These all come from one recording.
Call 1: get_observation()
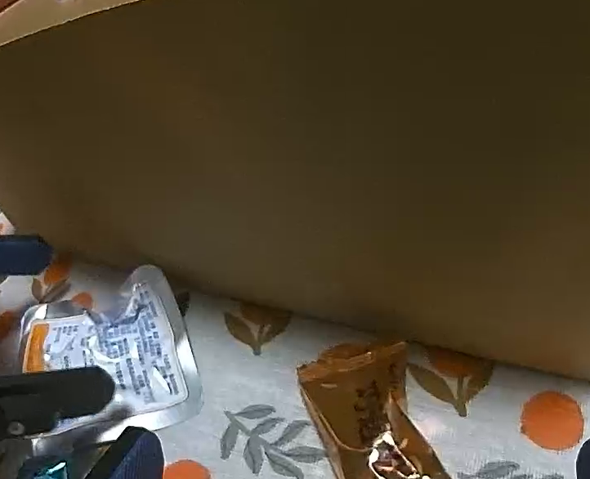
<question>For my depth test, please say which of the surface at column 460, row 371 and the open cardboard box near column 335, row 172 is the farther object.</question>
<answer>the surface at column 460, row 371</answer>
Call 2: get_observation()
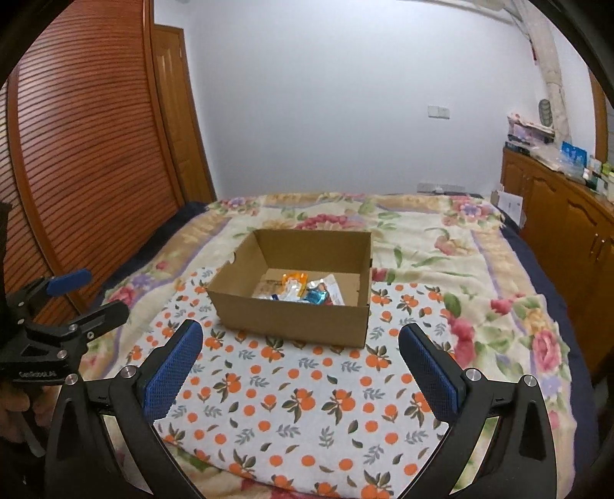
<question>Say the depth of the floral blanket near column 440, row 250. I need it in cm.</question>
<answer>roughly 67.3 centimetres</answer>
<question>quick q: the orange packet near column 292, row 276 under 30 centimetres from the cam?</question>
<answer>no</answer>
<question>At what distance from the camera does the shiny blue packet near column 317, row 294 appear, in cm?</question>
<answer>roughly 52.2 centimetres</answer>
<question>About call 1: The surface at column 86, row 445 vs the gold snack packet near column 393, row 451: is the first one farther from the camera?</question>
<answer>yes</answer>
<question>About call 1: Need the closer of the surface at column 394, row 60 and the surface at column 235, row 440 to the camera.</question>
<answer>the surface at column 394, row 60</answer>
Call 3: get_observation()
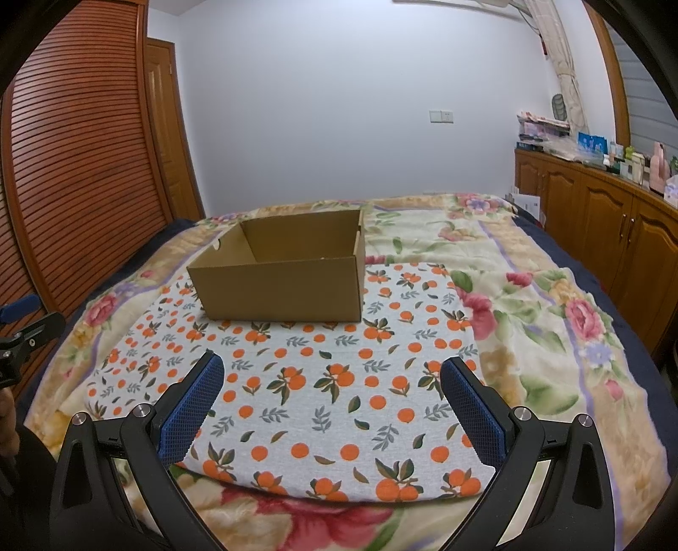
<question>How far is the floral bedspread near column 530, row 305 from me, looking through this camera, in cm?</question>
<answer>roughly 41.2 centimetres</answer>
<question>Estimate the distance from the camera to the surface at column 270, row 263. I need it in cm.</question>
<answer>roughly 39.0 centimetres</answer>
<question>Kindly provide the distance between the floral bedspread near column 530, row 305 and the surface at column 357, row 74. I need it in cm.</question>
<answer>roughly 177.0 centimetres</answer>
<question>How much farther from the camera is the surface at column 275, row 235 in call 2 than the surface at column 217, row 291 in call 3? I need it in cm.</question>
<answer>16.6 centimetres</answer>
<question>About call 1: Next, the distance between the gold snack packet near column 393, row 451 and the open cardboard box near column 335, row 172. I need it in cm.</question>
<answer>roughly 7.5 centimetres</answer>
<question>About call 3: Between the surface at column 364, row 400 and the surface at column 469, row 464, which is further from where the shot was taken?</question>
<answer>the surface at column 364, row 400</answer>
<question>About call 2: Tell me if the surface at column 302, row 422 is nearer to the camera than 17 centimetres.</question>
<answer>no</answer>
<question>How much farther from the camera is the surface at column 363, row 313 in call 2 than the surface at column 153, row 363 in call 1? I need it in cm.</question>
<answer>17.9 centimetres</answer>
